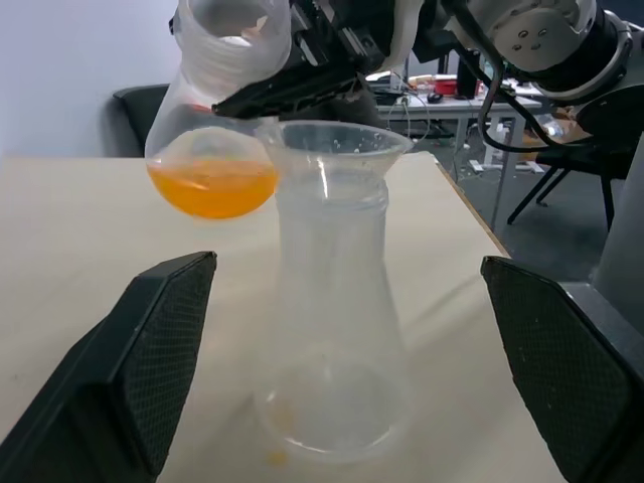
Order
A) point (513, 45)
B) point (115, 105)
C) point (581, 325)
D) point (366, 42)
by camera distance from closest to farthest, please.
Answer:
point (581, 325)
point (366, 42)
point (513, 45)
point (115, 105)

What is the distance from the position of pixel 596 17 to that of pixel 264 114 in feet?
0.691

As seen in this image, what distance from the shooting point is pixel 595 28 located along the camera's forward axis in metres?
0.235

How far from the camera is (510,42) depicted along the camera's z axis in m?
0.236

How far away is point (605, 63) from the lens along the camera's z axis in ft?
0.817

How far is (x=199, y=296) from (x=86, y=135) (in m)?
0.891

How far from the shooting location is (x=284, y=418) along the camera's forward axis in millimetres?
193

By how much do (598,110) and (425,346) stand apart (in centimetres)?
20.5

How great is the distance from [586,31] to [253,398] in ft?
0.930

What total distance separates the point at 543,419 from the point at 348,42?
0.157m

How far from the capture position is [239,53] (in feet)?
0.543

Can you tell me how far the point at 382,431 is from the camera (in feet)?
0.612

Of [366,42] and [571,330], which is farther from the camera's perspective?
[366,42]

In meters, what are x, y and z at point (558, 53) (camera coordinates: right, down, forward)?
(0.145, -0.116, 0.240)

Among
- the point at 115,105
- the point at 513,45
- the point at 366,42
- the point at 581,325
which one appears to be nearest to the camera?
the point at 581,325

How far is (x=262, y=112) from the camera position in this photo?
0.581 feet

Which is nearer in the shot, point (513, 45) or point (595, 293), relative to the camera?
point (595, 293)

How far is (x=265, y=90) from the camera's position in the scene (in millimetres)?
171

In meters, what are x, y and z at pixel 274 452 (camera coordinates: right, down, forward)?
(-0.021, 0.095, 0.178)

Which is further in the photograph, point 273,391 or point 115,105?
point 115,105

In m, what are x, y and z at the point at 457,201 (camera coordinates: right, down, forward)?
(0.157, -0.048, 0.459)

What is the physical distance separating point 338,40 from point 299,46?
0.063ft

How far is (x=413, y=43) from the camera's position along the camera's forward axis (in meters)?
0.182
